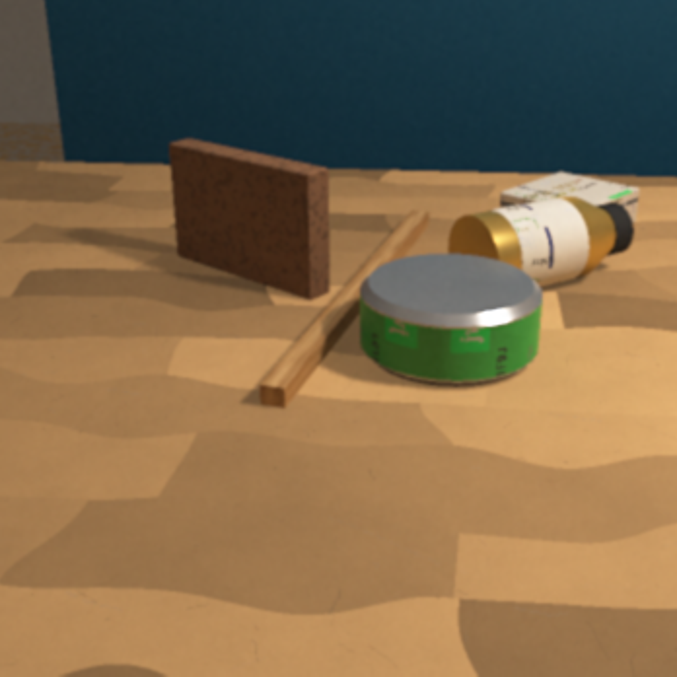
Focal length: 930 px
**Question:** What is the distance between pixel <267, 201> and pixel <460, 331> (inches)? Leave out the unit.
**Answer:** 6

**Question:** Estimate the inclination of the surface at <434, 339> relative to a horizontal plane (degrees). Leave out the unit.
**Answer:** 90

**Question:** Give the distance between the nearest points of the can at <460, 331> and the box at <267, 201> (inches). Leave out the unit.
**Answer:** 2

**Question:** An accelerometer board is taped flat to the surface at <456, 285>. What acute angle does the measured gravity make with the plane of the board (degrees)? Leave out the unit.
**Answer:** 90

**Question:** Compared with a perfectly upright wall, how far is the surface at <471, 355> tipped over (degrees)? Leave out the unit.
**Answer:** 0

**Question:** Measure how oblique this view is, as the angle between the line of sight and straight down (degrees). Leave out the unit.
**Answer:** 65

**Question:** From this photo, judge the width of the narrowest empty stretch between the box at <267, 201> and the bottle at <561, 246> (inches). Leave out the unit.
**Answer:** 3

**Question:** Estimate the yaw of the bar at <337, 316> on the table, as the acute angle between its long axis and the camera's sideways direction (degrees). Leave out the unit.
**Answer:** 71

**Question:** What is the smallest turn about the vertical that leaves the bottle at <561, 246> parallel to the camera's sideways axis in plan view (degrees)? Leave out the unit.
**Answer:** 29

